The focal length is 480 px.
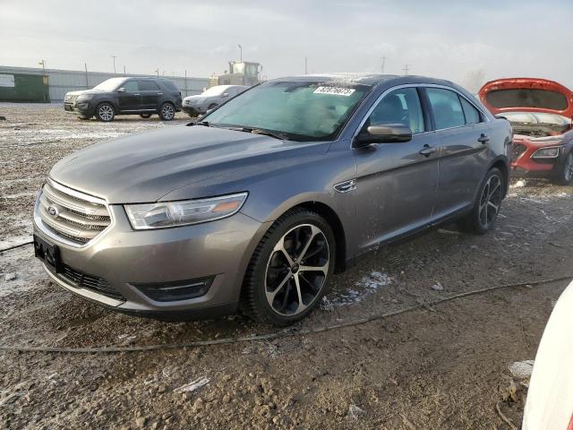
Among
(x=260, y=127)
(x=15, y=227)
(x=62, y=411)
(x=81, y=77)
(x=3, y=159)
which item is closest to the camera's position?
(x=62, y=411)

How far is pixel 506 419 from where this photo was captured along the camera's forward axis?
2.29m

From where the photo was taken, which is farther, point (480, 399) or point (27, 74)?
point (27, 74)

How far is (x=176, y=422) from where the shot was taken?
7.27 feet

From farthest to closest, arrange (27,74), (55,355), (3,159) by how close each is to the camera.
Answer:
1. (27,74)
2. (3,159)
3. (55,355)

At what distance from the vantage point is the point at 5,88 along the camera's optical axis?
89.1ft

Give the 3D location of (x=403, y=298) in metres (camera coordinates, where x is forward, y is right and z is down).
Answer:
(3.56, 0.87, 0.62)

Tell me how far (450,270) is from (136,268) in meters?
2.77

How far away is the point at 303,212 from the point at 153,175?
2.99ft

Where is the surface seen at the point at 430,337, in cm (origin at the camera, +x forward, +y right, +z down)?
(303, 90, 77)

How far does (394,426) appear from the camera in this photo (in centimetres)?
223

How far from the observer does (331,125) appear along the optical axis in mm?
3410

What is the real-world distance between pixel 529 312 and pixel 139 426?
2697 millimetres

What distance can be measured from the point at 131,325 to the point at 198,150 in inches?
46.4

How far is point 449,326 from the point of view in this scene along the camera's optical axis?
10.4 ft

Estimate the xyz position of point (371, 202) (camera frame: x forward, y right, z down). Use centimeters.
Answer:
(338, 60, -9)

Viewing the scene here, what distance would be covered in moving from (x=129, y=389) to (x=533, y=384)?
1.86 metres

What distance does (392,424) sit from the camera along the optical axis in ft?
7.38

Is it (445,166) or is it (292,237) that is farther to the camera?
(445,166)

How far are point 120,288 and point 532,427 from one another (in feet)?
6.44

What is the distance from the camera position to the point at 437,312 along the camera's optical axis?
3369 mm

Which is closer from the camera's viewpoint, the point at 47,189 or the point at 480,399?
the point at 480,399

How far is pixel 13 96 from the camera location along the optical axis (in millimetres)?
27734
